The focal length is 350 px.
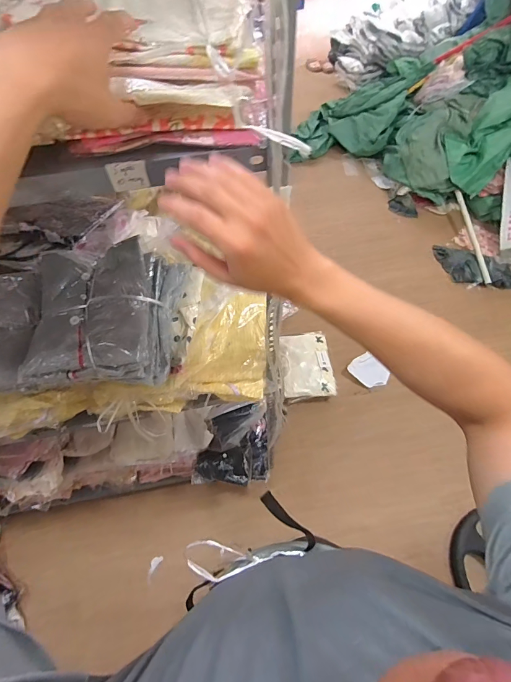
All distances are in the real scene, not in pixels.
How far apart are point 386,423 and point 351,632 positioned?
158.6cm

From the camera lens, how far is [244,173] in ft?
1.017

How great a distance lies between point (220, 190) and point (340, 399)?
1.623 m

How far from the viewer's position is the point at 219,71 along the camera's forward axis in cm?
33.3

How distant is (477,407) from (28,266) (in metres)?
0.909

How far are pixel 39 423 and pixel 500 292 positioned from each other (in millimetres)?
2561

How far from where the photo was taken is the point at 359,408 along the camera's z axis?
5.799ft

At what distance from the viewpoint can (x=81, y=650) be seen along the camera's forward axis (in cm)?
140.0

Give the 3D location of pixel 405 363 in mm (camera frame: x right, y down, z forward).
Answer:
(147, 21, 352)

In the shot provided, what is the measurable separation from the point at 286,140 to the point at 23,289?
0.691m

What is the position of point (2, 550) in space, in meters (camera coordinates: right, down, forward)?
(-1.091, 0.901, 1.527)

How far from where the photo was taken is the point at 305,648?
234 mm

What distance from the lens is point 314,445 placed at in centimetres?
180.5

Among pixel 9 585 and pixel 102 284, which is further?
pixel 9 585

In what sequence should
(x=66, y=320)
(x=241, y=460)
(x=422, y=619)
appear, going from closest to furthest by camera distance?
(x=422, y=619) → (x=66, y=320) → (x=241, y=460)

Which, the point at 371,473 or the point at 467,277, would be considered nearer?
the point at 371,473

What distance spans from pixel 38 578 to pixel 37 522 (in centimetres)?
21.1

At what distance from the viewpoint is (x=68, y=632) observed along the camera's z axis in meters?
1.412

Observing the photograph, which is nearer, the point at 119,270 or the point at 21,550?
the point at 119,270

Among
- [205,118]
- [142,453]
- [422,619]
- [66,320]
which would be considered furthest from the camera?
[142,453]

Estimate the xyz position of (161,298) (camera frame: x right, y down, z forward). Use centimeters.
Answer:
(-19.6, -8.9, 73.8)

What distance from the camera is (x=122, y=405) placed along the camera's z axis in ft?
2.672

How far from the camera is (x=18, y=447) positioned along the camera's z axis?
3.723ft
